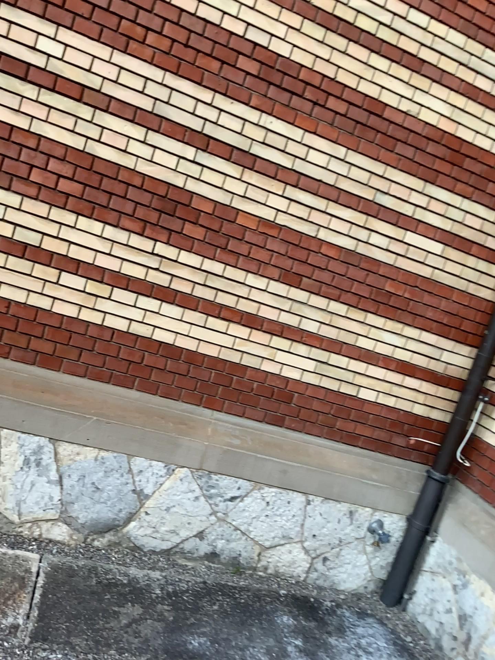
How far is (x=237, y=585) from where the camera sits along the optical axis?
2914 millimetres

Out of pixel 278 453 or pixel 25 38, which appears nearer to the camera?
pixel 25 38

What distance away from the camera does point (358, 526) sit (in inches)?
128

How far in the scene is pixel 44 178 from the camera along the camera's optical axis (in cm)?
258

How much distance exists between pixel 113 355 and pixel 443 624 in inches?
88.3

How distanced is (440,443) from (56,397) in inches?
85.9

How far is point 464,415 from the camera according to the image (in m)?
3.15

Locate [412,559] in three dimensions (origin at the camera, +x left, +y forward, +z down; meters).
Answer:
(-0.97, 3.19, 1.39)

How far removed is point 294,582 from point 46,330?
6.46ft

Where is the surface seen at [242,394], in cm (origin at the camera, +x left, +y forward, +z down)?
(2, 302, 40)

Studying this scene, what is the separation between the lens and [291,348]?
304cm

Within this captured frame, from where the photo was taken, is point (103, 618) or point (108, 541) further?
point (108, 541)

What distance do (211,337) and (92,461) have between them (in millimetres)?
876

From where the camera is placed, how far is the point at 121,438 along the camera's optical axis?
9.18 feet

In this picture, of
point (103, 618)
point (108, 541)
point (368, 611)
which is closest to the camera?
point (103, 618)

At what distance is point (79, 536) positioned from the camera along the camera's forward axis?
2818 millimetres

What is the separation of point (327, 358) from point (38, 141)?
6.12 feet

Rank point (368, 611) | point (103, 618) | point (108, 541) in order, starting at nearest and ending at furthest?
point (103, 618) < point (108, 541) < point (368, 611)

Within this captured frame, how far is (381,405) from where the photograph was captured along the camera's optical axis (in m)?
3.24

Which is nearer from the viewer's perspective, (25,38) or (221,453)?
(25,38)

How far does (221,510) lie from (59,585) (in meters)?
0.90

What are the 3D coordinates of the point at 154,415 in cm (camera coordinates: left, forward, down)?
(49, 287, 49)

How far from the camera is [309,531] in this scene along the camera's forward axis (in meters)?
3.17
